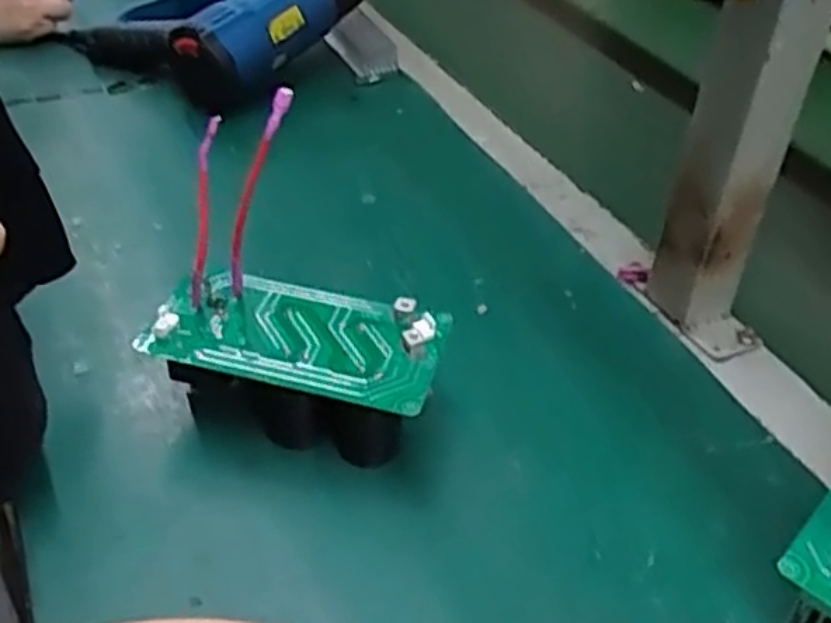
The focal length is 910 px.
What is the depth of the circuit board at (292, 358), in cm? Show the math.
Opposite edges: (144, 330), (428, 400)
Physical span: about 16.1 cm
Span in pixels = sqrt((428 - 144)^2 + (400 - 330)^2) = 292 px
Depth = focal length * physical span / span in pixels = 910 * 16.1 / 292 = 50.2 cm
